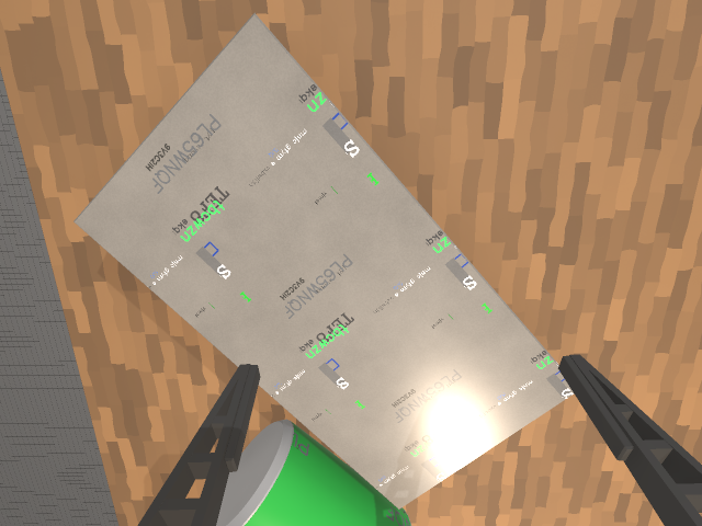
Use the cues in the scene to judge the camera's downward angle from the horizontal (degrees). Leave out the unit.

73

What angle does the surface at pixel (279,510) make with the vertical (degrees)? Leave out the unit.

53

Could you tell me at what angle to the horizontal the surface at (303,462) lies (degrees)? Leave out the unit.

78

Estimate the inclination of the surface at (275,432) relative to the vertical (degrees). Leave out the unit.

0

